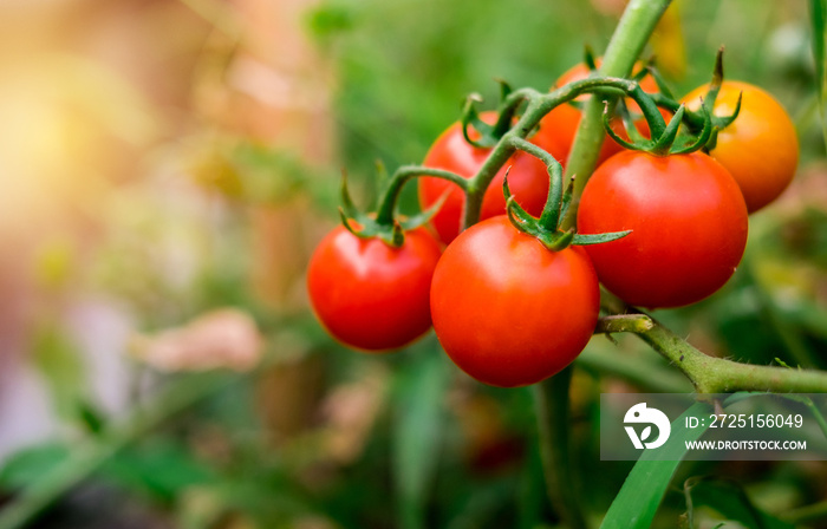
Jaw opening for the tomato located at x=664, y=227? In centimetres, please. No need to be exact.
Close to 4 centimetres.
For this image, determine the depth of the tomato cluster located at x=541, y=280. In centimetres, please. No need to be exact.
That's 20 centimetres.
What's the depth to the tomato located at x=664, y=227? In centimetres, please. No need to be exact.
It's 20 centimetres away.
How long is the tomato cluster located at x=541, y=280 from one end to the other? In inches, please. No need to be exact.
Probably 5 inches.
